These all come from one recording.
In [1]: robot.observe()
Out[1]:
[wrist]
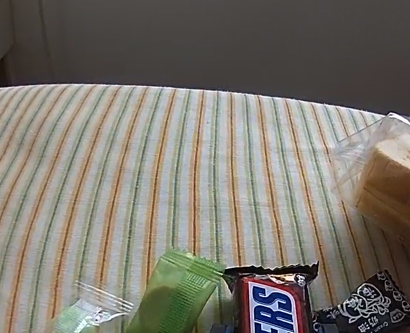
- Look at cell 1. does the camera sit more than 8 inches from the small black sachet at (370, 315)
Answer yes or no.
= No.
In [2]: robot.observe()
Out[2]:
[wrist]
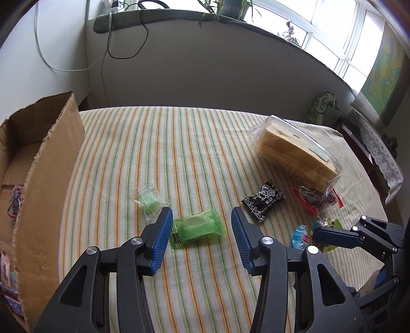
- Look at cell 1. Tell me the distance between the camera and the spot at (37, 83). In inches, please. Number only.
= 25.3
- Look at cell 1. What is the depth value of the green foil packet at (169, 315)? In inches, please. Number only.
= 4.6
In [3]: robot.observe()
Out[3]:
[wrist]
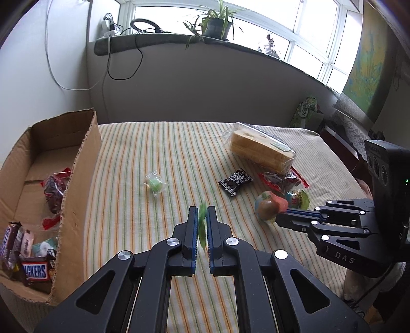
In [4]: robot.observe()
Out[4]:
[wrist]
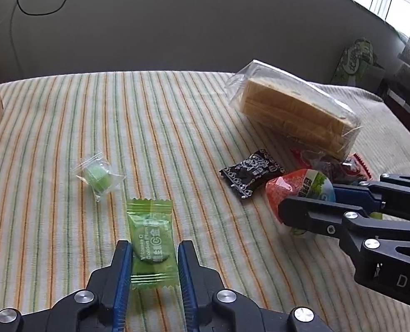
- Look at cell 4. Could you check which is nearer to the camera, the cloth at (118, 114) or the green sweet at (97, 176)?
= green sweet
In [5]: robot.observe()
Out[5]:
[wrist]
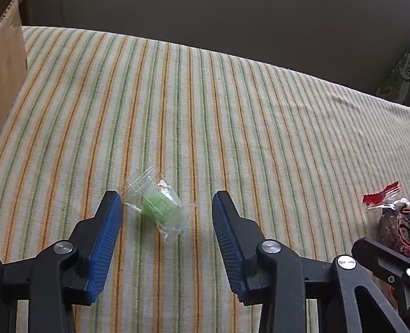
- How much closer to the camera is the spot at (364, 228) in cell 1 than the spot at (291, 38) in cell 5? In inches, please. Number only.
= 17.3
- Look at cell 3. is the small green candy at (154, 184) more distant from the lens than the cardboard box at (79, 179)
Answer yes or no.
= Yes.
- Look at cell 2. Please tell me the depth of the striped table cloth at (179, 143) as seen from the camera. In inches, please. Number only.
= 7.1
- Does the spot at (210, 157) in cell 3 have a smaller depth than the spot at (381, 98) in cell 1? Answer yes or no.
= Yes.
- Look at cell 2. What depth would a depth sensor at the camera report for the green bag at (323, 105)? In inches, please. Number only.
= 24.5
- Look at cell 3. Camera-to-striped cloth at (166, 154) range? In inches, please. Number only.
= 9.4
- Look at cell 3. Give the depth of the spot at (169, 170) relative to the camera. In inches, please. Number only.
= 8.6
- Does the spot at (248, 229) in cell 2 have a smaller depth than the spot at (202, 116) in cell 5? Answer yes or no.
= Yes.
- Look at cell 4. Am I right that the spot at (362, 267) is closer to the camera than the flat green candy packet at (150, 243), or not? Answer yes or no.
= Yes.
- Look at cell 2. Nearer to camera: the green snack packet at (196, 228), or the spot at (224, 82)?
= green snack packet at (196, 228)
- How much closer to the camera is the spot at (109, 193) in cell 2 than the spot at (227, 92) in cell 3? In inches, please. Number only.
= 21.0
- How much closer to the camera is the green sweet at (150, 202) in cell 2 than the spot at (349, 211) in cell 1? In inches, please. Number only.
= 1.8
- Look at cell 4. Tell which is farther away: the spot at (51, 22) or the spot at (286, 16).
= spot at (286, 16)
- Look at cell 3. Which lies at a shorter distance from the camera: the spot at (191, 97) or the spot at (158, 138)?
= spot at (158, 138)
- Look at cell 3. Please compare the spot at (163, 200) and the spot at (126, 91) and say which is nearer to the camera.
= spot at (163, 200)
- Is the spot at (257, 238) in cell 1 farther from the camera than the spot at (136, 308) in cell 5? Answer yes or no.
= Yes.
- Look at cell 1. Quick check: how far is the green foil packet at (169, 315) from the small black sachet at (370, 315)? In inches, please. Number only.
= 3.1
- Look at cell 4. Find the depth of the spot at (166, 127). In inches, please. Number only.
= 8.3
